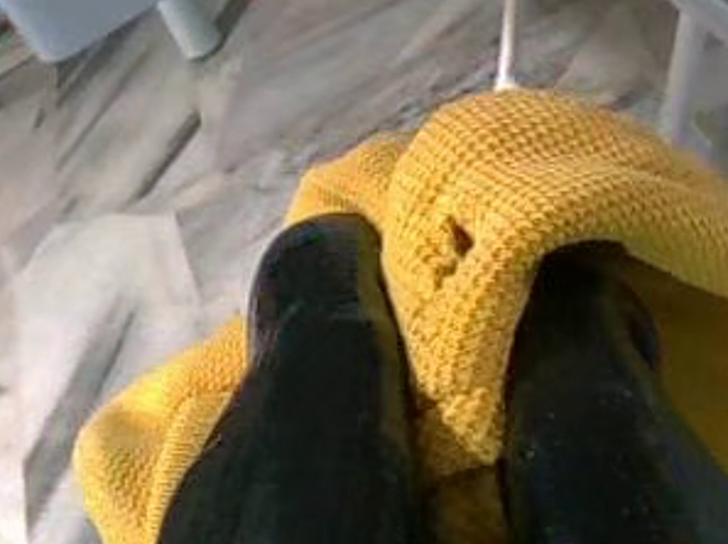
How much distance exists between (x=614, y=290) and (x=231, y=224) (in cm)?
135.3

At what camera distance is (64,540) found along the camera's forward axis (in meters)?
1.180

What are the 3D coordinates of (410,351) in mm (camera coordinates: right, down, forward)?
(3, 6, 72)

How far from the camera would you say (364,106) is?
1.446 metres

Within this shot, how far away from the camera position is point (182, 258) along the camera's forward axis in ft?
4.628

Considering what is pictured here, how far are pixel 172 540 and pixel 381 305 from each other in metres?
0.022

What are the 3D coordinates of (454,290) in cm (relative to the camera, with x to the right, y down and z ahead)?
(0.7, 0.1, 7.1)

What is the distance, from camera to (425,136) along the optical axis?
3.32 inches

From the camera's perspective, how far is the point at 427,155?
82 millimetres

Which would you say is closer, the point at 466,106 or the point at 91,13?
the point at 466,106

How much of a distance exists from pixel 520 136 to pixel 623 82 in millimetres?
1232

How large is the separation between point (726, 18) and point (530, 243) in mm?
751

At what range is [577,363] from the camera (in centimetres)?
6.6

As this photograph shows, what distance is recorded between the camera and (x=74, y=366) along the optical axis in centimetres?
136.6

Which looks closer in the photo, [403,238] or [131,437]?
[403,238]

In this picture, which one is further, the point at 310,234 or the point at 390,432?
the point at 310,234

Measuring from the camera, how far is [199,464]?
6.4 cm
